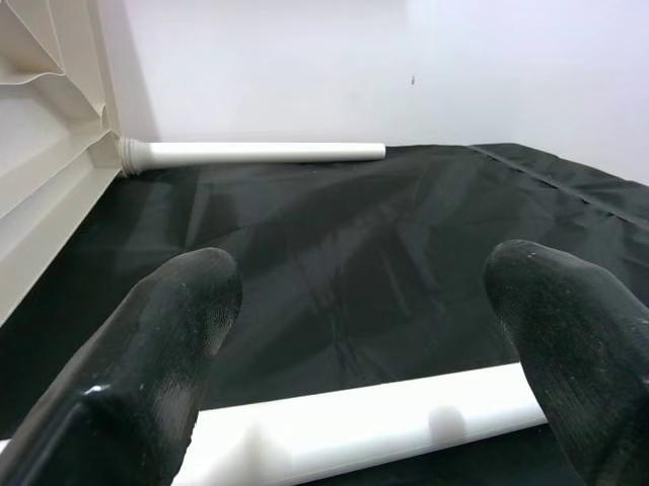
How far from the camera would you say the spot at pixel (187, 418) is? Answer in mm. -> roughly 71 mm
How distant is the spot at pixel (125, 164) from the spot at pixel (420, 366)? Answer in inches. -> roughly 18.4 in
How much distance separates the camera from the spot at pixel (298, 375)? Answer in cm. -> roughly 23.1 cm
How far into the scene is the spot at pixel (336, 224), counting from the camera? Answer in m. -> roughly 0.426 m
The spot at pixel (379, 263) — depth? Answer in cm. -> roughly 35.5 cm
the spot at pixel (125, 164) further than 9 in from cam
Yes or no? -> yes
